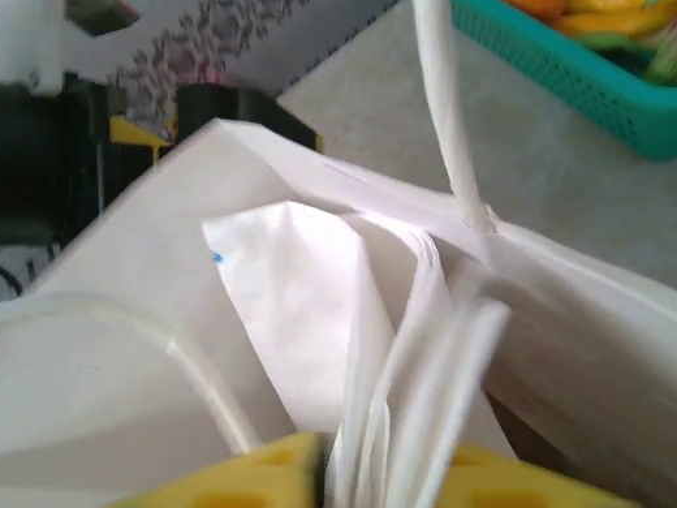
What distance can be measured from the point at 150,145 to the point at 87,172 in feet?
0.069

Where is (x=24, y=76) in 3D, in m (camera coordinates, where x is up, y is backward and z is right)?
(0.060, -0.179, -0.106)

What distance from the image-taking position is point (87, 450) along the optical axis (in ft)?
0.369

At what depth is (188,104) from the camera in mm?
168

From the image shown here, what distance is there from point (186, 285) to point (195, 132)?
0.068 m

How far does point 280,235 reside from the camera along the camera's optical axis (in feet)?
0.367

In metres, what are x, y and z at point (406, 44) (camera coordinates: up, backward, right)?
(0.213, -0.522, 0.070)

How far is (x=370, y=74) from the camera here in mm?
524

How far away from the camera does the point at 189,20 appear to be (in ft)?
1.749

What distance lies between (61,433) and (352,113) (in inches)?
17.33

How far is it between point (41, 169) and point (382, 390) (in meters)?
0.142

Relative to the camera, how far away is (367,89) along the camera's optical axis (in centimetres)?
51.4

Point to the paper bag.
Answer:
[185, 324]

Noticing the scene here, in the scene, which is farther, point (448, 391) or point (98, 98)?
point (98, 98)

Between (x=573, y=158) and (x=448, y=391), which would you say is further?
(x=573, y=158)

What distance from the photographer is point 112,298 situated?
109 millimetres

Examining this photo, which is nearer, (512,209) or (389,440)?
(389,440)

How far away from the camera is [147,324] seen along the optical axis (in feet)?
0.358
